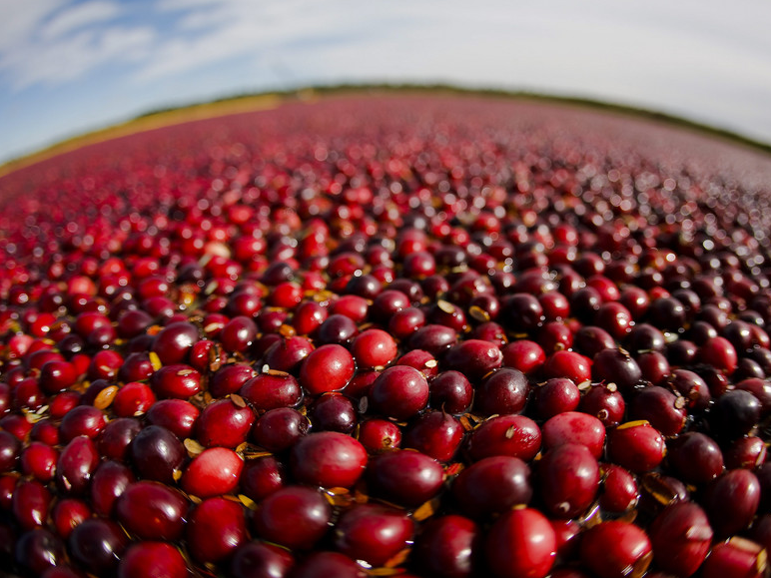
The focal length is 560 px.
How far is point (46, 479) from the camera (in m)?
0.164
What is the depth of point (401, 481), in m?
0.142
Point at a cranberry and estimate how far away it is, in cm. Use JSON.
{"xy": [373, 533], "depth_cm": 13.2}
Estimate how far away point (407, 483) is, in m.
0.142
